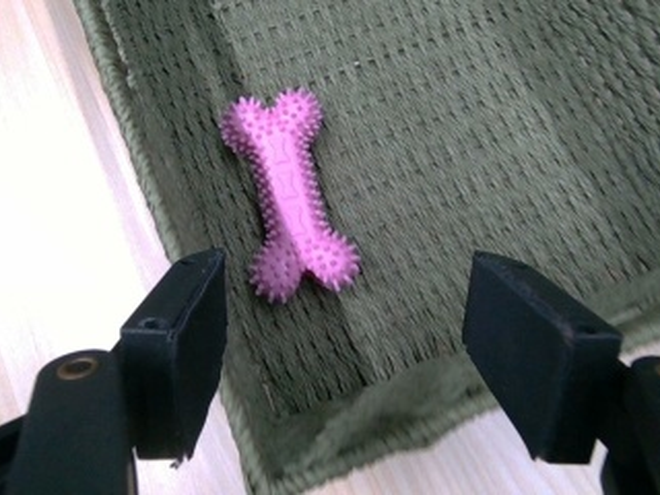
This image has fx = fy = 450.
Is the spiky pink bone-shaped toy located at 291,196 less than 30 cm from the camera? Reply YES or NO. YES
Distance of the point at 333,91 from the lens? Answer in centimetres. 28.4
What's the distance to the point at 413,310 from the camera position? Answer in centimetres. 25.8
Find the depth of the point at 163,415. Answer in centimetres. 6.7
